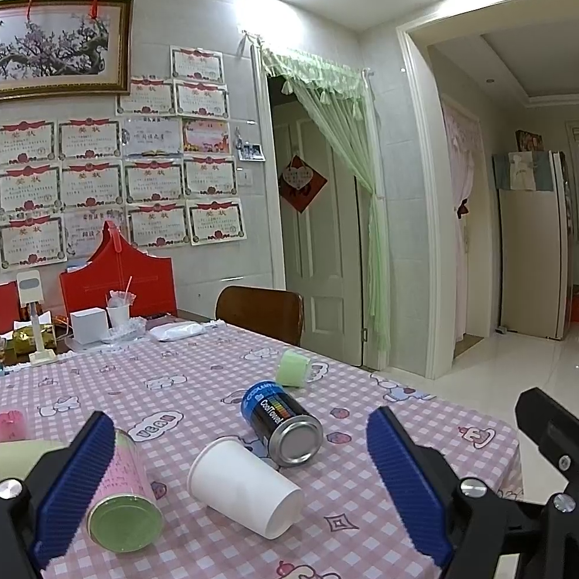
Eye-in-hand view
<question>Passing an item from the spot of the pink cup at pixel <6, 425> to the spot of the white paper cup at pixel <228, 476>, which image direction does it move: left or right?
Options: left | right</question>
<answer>right</answer>
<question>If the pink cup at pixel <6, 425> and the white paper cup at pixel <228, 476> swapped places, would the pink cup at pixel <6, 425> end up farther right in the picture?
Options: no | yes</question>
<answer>yes</answer>
